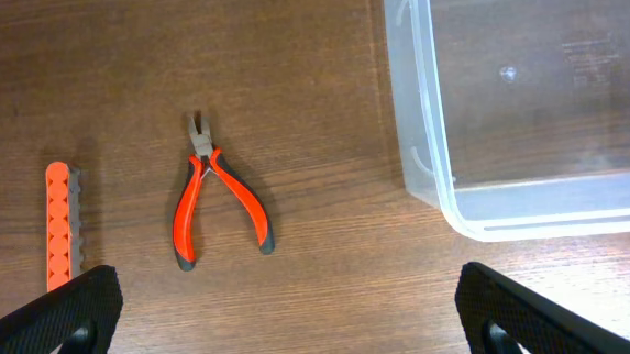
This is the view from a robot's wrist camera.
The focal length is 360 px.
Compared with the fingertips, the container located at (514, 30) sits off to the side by 16.5 centimetres to the right.
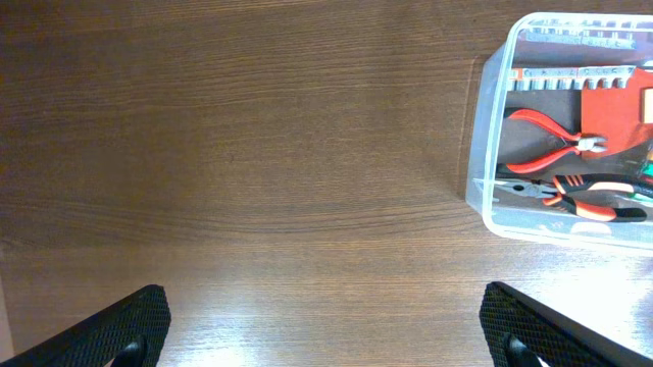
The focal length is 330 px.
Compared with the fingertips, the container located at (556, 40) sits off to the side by 20.8 centimetres to the right.
